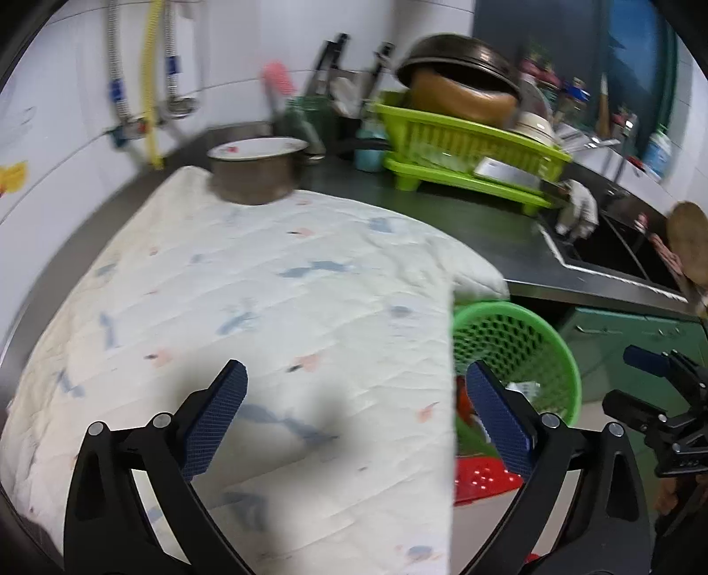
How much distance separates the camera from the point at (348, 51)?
Depth: 53.4 cm.
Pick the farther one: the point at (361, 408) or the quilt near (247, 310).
The quilt near (247, 310), I'd say.
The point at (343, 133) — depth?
60.8 cm or so.
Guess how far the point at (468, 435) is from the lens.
27.9 cm, roughly.
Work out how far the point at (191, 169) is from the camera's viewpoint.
47.1 cm or so.
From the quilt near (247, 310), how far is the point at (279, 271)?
Roughly 7.2 cm.
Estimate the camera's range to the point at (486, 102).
Looks like 35.7 cm.
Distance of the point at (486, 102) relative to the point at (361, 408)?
Looks like 50.3 cm.
